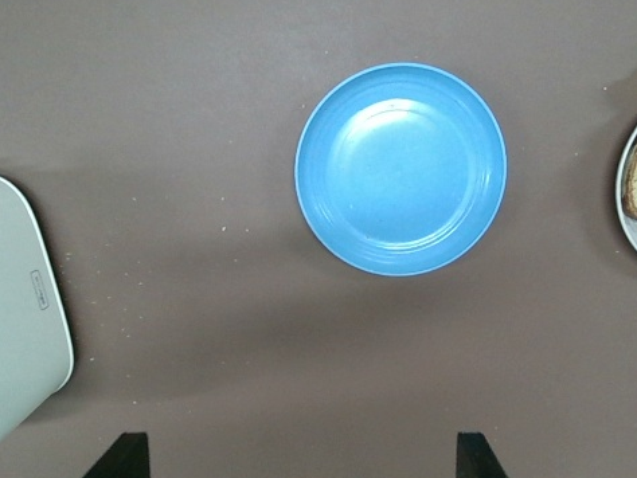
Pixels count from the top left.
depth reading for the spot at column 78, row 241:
523 mm
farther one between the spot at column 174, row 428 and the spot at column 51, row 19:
The spot at column 174, row 428
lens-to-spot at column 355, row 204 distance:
507 mm
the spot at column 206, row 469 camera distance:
574 mm
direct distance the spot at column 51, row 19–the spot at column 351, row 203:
322 mm
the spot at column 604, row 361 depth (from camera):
546 mm
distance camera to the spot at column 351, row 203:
506 mm
